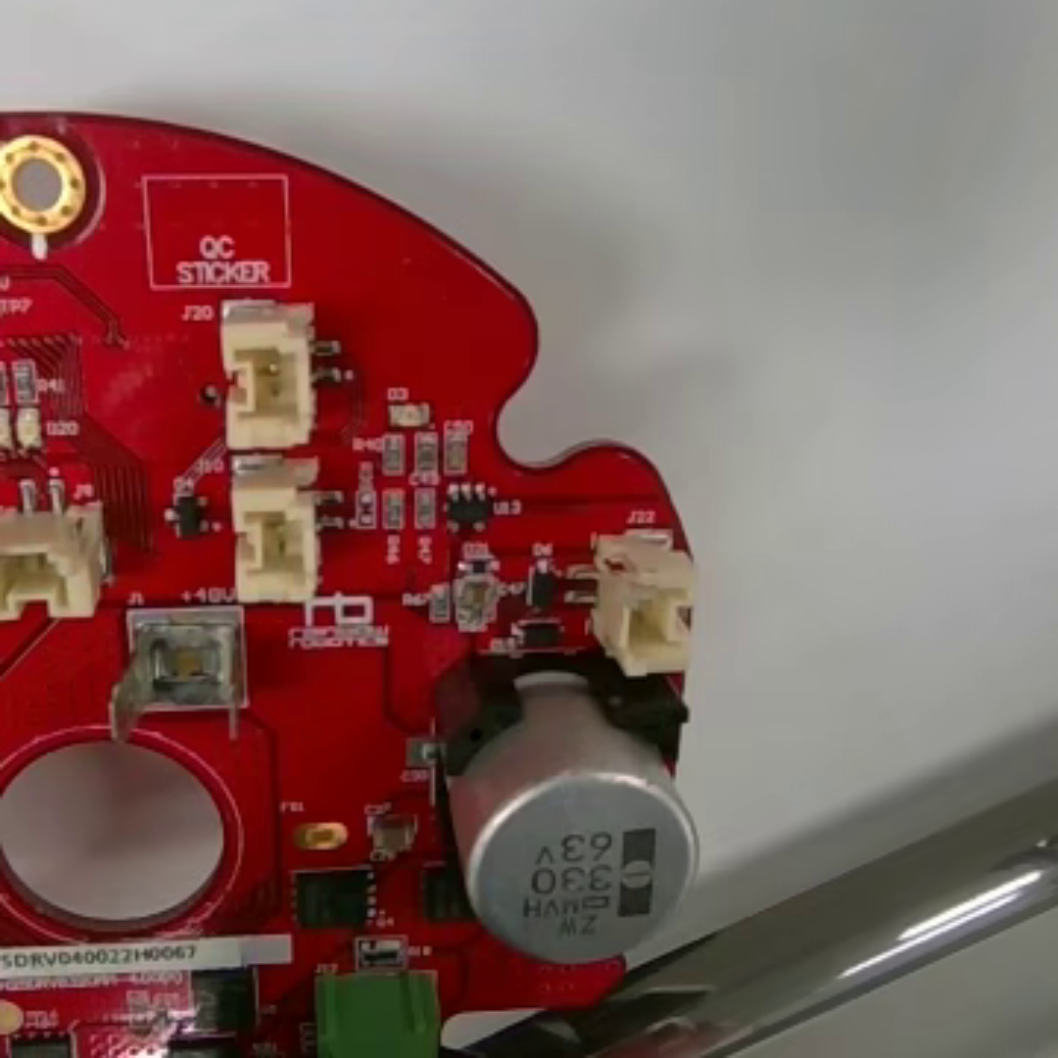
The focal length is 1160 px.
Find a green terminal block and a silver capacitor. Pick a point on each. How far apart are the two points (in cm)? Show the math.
Green terminal block: pixel (377, 1053), depth ≈ 9.6 cm
Silver capacitor: pixel (568, 833), depth ≈ 8.4 cm
Difference across the image ≈ 2.6 cm
Depth difference = 9.6 - 8.4 = 1.2 cm
Total distance = √(difference across the image² + depth difference²) = √(2.6² + 1.2²) = 2.9 cm
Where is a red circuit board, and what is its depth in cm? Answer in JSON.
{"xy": [121, 336], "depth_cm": 8.0}
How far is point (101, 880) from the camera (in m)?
0.10
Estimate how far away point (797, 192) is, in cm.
10.0
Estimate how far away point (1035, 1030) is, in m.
0.12
